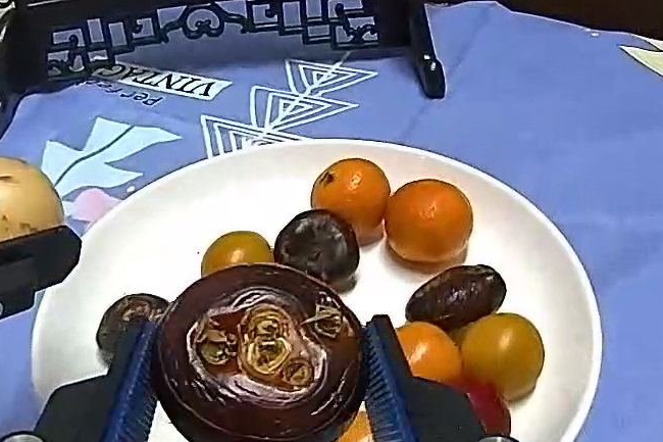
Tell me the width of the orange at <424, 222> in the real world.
1.8 inches
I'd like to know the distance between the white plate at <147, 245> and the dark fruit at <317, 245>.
3.8 inches
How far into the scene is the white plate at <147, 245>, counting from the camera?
13.2 inches
